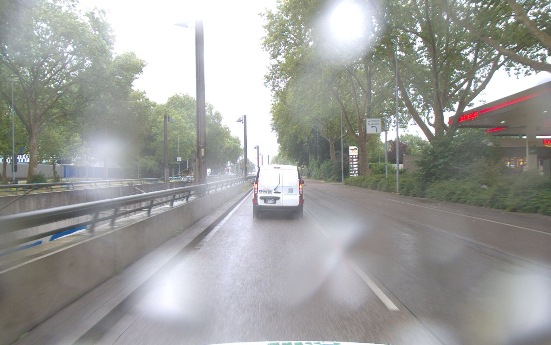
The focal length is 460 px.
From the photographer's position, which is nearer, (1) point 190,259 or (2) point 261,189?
(1) point 190,259

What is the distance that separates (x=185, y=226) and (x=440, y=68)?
23047 millimetres

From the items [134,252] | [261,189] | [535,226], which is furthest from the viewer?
[261,189]

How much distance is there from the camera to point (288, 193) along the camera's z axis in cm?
1501

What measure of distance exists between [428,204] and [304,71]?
19.8m

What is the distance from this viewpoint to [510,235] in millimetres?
10602

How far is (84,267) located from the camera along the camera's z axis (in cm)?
511

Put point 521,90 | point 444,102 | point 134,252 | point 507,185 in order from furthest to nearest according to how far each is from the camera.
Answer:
point 444,102 → point 521,90 → point 507,185 → point 134,252

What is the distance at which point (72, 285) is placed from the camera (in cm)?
482

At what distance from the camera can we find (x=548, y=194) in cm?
1450

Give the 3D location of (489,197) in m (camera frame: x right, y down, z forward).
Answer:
(8.05, 1.02, 17.84)

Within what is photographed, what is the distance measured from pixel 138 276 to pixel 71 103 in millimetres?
48337

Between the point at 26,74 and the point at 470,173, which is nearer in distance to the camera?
the point at 470,173

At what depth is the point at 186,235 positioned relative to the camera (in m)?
10.1

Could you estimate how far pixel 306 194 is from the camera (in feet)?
51.2

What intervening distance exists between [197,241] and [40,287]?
225 inches

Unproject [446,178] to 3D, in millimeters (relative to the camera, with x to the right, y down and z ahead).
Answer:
(8979, 428, 25019)

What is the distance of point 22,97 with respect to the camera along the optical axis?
47.3 meters

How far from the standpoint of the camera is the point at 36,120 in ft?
157

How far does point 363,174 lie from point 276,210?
3550cm

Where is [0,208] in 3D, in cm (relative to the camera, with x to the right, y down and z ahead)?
(-1028, 136, 1706)

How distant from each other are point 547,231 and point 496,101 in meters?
21.4

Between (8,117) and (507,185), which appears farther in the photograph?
(8,117)
